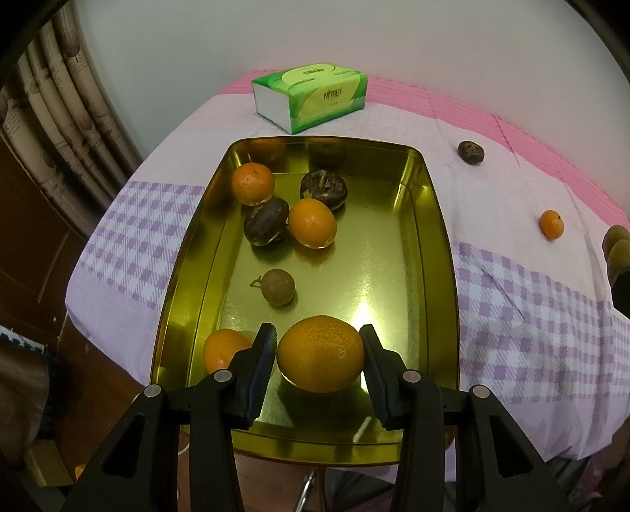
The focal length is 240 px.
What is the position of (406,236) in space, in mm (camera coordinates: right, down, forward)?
(80, -27, 203)

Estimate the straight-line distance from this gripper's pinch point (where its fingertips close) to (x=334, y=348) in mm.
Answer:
35

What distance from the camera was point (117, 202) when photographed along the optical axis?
0.241 meters

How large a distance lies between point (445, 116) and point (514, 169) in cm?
14.8

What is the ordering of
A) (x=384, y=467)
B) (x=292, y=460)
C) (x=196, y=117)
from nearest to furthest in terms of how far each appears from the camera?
(x=292, y=460), (x=384, y=467), (x=196, y=117)

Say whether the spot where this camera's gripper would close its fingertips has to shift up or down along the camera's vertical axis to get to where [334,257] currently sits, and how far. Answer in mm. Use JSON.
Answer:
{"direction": "up", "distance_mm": 42}

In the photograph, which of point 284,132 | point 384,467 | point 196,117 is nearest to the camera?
point 384,467

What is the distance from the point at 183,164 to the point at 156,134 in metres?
0.706

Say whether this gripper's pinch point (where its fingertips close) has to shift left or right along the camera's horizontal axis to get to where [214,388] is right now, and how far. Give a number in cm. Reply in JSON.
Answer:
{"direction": "left", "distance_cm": 3.4}

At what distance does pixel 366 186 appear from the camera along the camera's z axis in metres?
0.229

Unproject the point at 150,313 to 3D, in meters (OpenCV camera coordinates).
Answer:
(-0.148, 0.042, 0.176)

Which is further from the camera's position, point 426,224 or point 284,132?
point 284,132

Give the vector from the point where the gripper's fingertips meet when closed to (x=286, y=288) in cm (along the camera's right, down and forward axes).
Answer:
(-2.1, -2.0, 3.7)

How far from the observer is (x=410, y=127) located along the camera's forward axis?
0.287 meters

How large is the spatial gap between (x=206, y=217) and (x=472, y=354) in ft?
0.779

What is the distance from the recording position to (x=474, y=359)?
15.3cm

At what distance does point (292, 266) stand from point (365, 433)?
0.454 ft

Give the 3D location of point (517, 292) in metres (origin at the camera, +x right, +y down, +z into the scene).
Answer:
(0.194, 0.025, 0.173)

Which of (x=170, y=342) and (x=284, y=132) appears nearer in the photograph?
(x=170, y=342)

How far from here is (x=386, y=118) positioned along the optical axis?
29.6 centimetres

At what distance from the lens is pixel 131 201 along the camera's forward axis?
240 mm

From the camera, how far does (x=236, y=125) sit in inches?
11.69

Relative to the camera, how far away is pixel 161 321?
12.3cm

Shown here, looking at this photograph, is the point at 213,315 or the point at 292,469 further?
the point at 213,315

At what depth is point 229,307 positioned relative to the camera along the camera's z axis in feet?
0.583

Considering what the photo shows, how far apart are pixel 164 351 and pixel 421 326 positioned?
18.1 centimetres

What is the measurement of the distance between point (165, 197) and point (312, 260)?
7.60 inches
